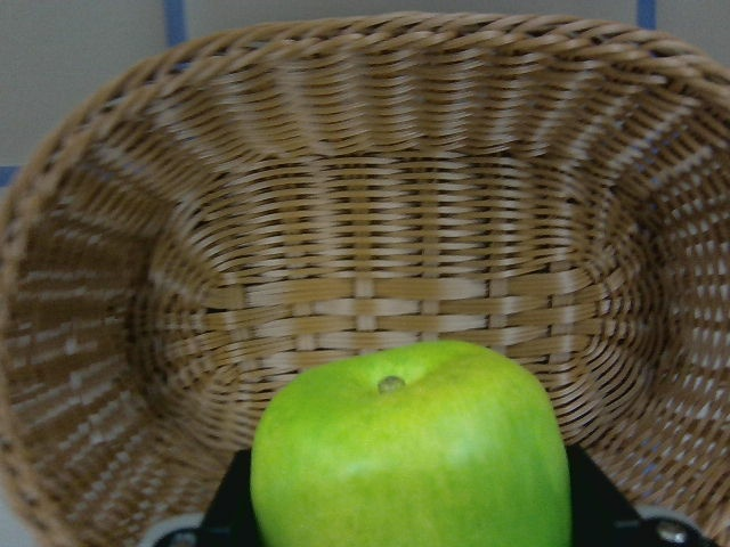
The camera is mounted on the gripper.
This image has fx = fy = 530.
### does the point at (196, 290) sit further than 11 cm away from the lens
yep

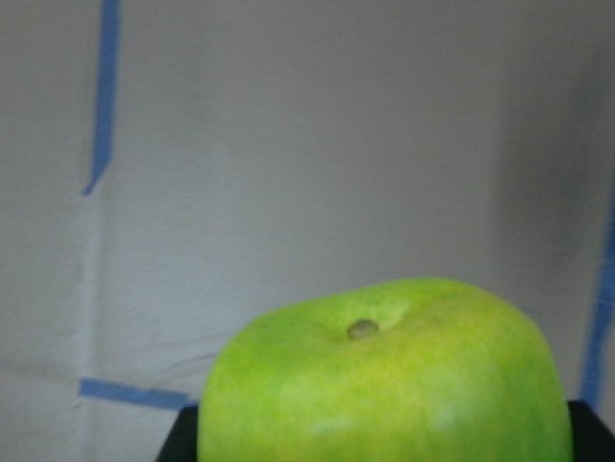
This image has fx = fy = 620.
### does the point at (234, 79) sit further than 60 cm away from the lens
nope

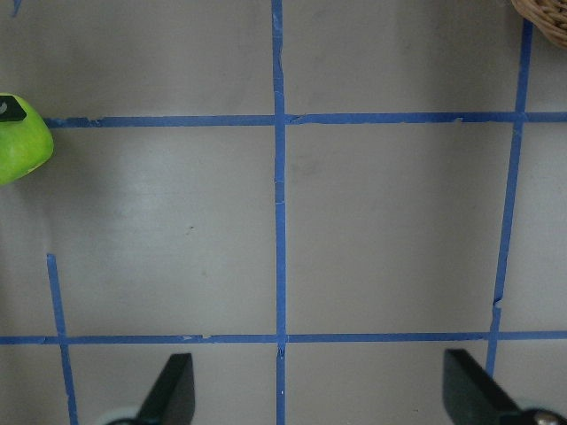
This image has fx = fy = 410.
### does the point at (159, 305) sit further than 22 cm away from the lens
yep

